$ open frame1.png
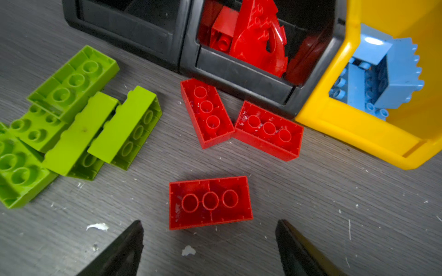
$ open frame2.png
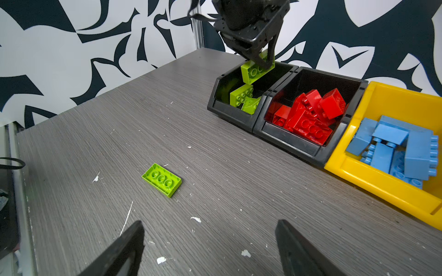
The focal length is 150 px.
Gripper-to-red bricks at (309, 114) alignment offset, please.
16.2 cm to the right, then 0.7 cm up

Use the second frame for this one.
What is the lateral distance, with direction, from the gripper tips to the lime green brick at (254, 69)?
8.3 cm to the right

